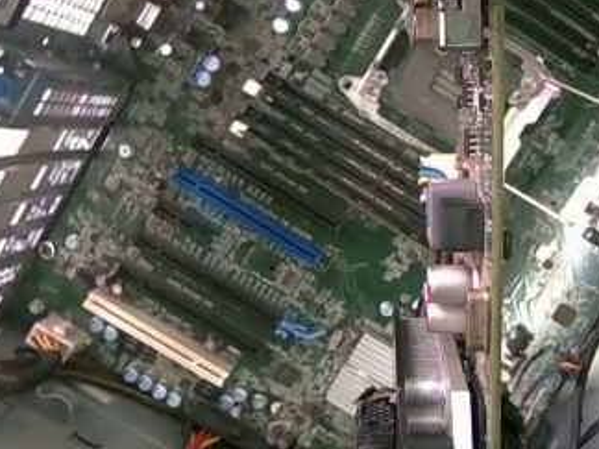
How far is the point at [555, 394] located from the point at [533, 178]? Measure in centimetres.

12.3 centimetres.

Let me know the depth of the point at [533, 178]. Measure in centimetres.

38.0 centimetres.

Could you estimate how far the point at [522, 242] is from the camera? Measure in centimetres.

38.6 centimetres.

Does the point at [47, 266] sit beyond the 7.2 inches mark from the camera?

Yes.

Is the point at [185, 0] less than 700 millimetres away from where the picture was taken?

Yes.

